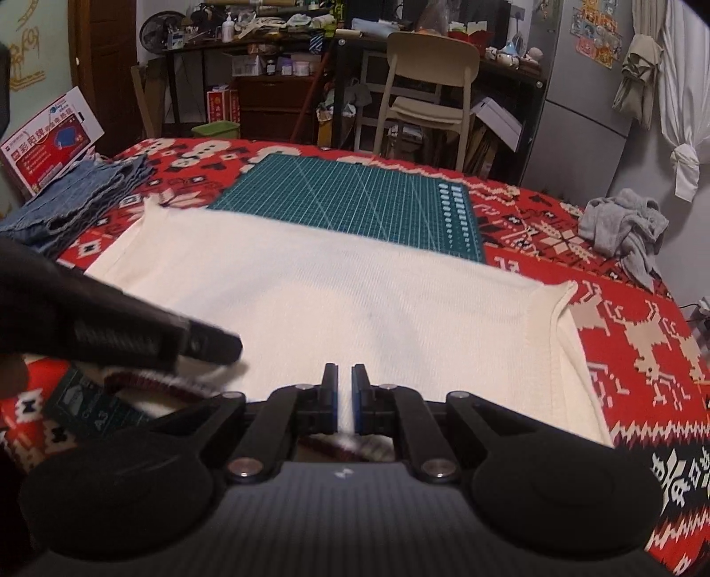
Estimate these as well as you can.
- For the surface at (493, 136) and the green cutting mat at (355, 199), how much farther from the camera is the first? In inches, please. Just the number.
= 39.6
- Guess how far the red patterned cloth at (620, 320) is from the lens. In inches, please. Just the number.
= 9.9
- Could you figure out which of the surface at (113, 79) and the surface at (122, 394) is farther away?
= surface at (113, 79)
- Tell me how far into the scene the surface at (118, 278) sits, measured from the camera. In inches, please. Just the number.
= 8.8
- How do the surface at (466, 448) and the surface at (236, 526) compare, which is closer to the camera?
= surface at (236, 526)
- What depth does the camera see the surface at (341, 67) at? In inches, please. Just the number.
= 50.9
